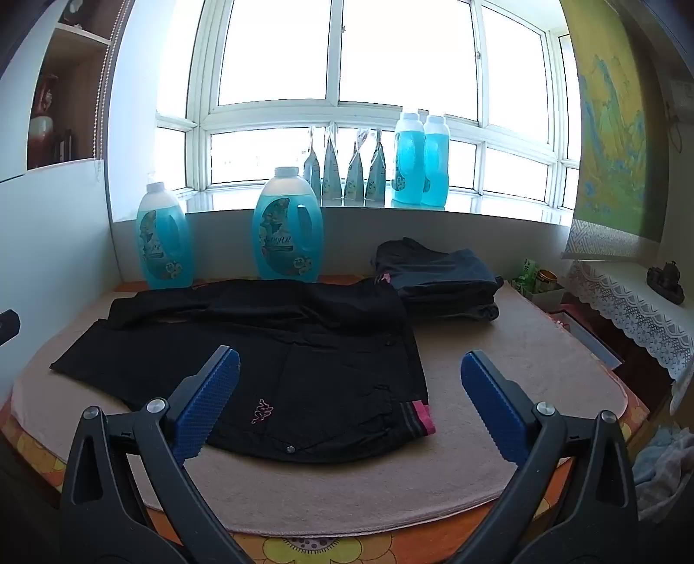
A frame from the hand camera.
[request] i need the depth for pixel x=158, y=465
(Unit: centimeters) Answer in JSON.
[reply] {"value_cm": 4.0}
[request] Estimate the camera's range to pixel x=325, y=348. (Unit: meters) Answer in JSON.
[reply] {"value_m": 0.405}
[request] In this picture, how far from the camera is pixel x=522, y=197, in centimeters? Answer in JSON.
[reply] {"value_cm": 152.2}
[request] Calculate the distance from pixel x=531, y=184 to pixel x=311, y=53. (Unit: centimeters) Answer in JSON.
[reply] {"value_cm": 165.9}
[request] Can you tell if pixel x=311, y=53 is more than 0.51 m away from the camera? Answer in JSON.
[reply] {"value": true}
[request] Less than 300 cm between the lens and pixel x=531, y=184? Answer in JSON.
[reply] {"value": true}
